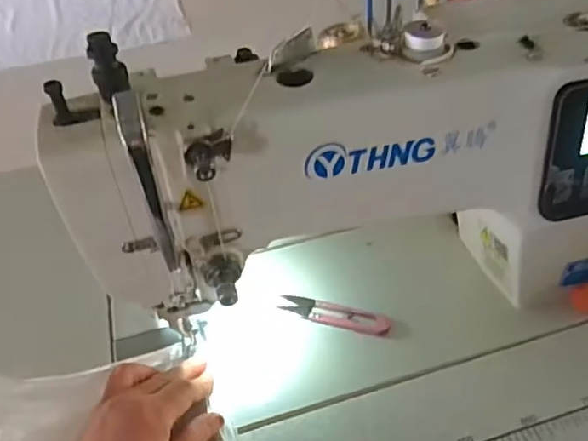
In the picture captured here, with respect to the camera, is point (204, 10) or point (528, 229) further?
point (204, 10)

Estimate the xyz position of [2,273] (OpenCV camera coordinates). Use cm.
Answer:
(-27.2, 5.1, 58.3)

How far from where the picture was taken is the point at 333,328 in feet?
1.652

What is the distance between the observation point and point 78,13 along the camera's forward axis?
8.702 ft

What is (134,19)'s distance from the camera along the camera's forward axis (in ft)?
8.528

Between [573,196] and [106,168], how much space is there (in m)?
0.303

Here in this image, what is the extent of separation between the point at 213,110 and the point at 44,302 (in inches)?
13.92

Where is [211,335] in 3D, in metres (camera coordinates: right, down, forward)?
(-0.067, 0.097, 0.505)

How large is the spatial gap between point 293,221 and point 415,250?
8.06 inches

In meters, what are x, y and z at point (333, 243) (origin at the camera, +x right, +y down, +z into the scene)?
(0.041, 0.023, 0.581)

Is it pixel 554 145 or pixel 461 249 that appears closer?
pixel 554 145

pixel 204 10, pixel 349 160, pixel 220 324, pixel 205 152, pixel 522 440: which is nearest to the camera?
pixel 205 152

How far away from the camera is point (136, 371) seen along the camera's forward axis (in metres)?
0.444

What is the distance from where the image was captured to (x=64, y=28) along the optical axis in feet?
8.418

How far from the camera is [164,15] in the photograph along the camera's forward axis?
260.0cm

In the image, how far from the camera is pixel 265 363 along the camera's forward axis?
48.6cm

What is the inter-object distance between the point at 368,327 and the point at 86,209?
25.2 centimetres

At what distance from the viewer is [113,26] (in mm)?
2519

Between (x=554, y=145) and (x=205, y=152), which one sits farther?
(x=554, y=145)

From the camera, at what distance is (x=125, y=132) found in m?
0.307

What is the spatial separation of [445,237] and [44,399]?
364 millimetres

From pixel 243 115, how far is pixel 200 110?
0.027 metres

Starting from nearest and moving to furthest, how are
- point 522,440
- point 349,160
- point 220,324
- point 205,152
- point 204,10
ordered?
point 205,152
point 349,160
point 522,440
point 220,324
point 204,10
